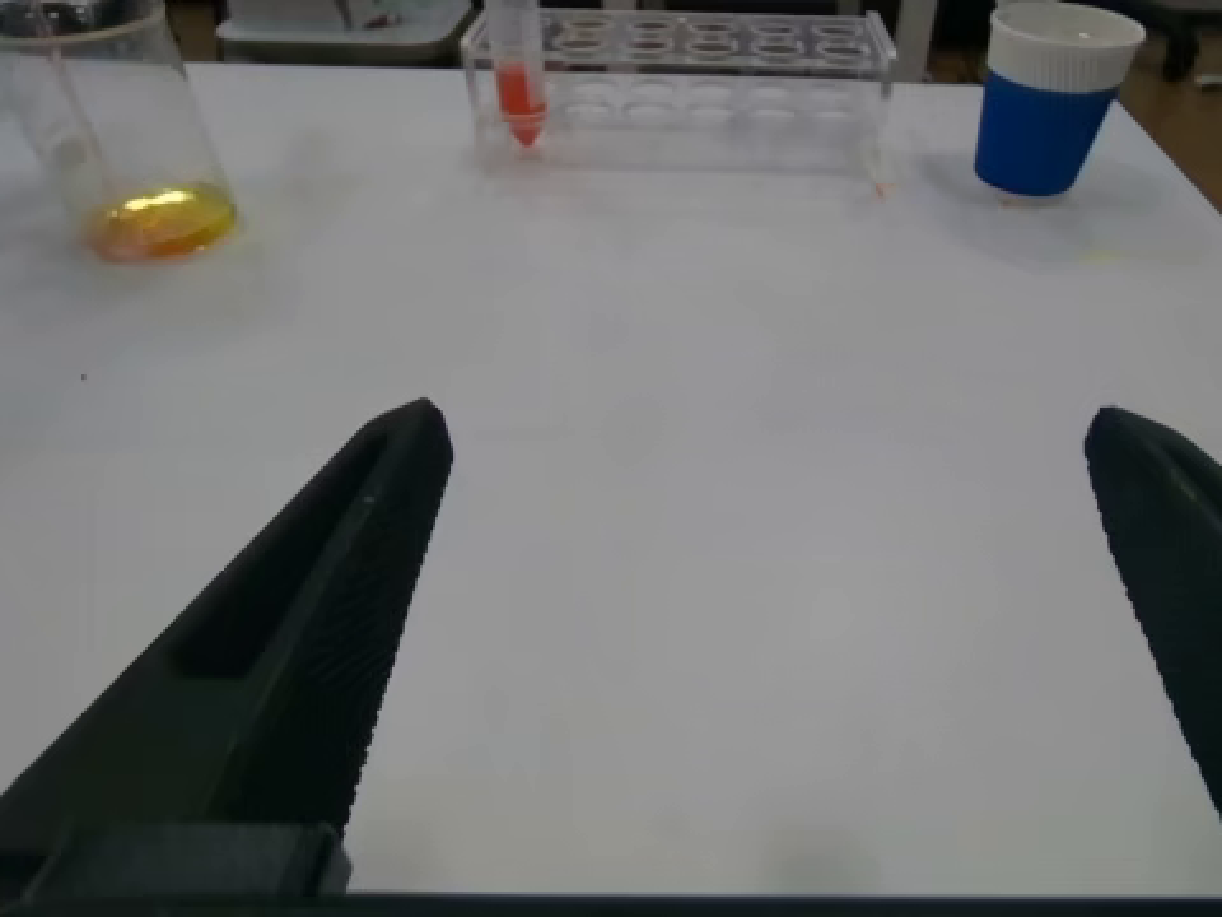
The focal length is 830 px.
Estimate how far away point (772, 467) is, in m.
0.32
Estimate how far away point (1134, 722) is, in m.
0.25
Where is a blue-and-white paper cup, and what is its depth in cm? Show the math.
Pixel: (1045, 126)
Opposite edges: (987, 90), (1108, 108)
Size in pixels = sqrt((1108 - 987)**2 + (108 - 90)**2) = 122 px
True size ~ 6.4 cm
Depth = focal length * true size / size in pixels = 830 * 6.4 / 122 = 43.5 cm
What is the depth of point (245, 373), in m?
0.36
